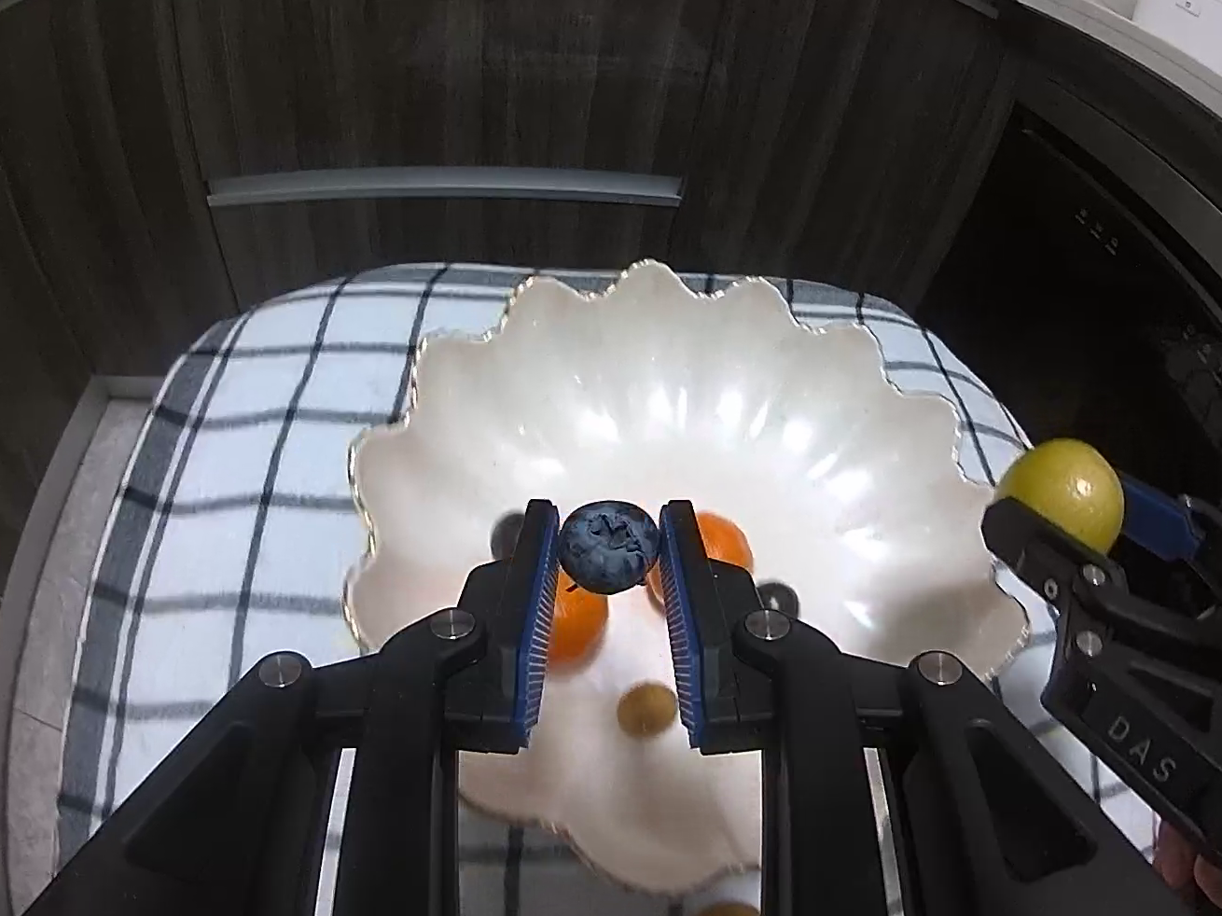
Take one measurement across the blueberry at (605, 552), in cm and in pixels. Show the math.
Real span ≈ 2.0 cm
Endpoints: (598, 592), (616, 500)
Span in pixels = √((616 - 598)² + (592 - 500)²) = 94 px
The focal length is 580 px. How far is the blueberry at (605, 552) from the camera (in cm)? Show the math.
Distance from the camera = focal length × real span / span in pixels = 580 × 2.0 / 94 = 12.3 cm
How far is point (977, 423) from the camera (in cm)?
34.4
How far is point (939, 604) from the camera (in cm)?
21.8
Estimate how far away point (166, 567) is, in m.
0.204
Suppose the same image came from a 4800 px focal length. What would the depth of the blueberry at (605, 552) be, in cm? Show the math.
Distance from the camera = focal length × real span / span in pixels = 4800 × 2.0 / 94 = 102.1 cm
